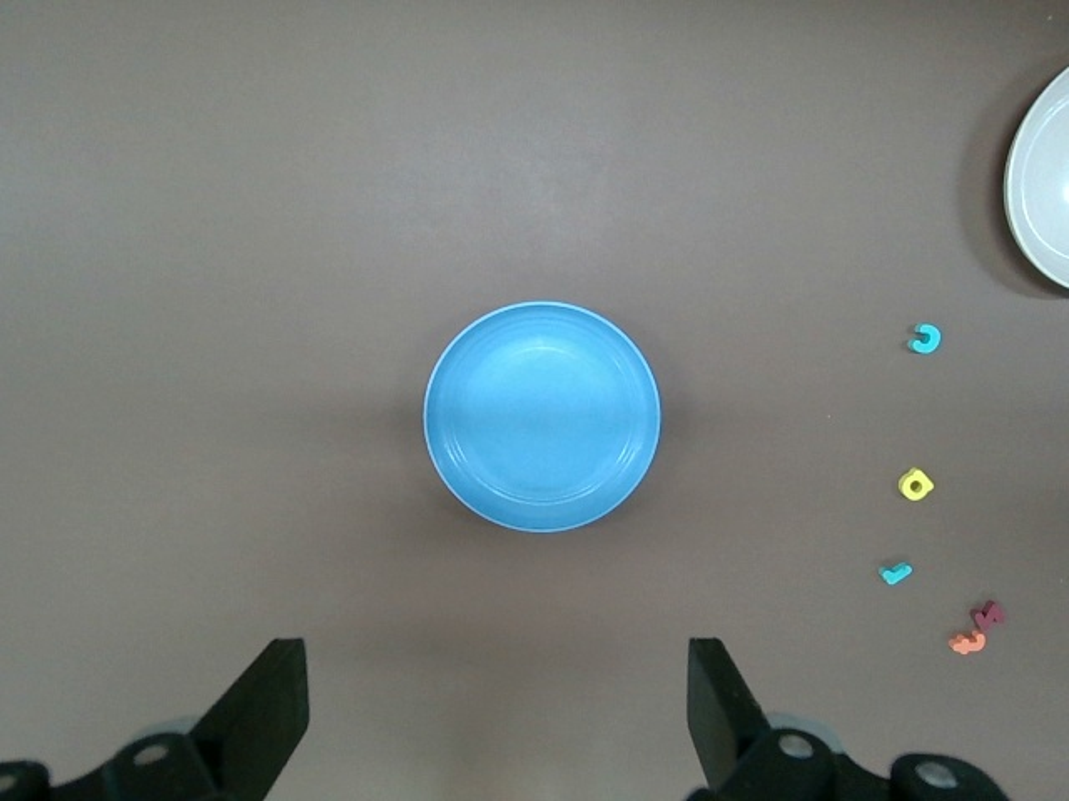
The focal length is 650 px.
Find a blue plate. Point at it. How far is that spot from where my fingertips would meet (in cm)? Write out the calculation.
Where the fingertips would meet: at (499, 652), depth ≈ 16.4 cm
Blue plate: at (543, 418), depth ≈ 56.3 cm
Ahead = object depth − fingertip depth = 56.3 − 16.4 = 39.9 cm
Right of the fingertips ≈ 1.4 cm
Down from the fingertips ≈ -5.3 cm
Distance = √(ahead² + right² + down²) = √(39.9² + 1.4² + (-5.3)²) = 40.3 cm
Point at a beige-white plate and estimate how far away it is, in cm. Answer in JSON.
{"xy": [1044, 184], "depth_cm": 53.2}
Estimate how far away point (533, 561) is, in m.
0.593
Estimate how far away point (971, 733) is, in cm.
63.6
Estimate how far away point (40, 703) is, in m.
0.610
